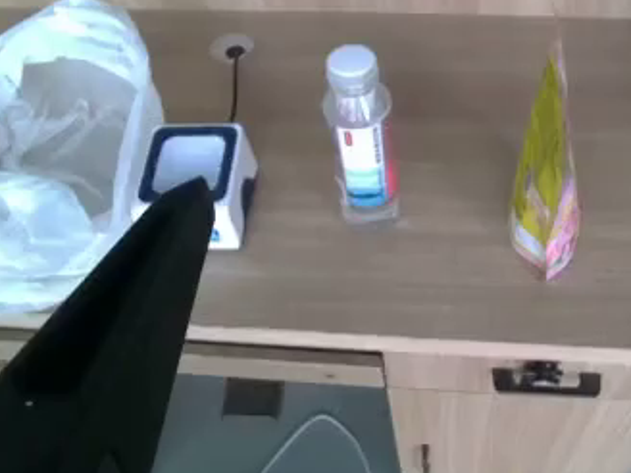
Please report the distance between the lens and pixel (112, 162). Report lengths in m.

About 0.715 metres.

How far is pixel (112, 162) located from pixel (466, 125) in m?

About 0.389 metres.

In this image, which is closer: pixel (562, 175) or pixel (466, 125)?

Pixel (562, 175).

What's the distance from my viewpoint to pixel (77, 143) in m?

About 0.737 metres.

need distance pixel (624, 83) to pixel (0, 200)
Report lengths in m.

About 0.666 metres.

